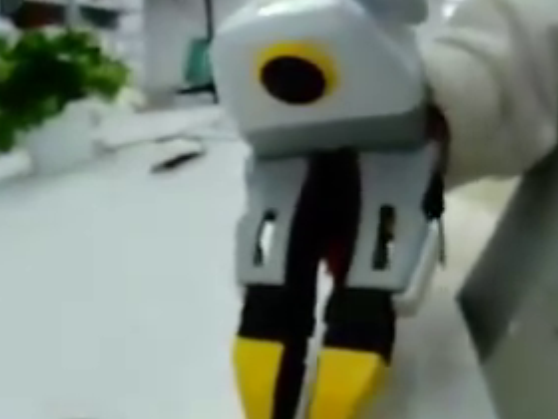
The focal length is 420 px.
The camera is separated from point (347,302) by 0.142 meters.
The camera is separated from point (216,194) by 0.486 meters.
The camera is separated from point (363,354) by 0.131 meters.
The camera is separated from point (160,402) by 0.173 meters.
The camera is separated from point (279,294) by 0.156 meters.
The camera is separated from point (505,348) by 0.216 meters.
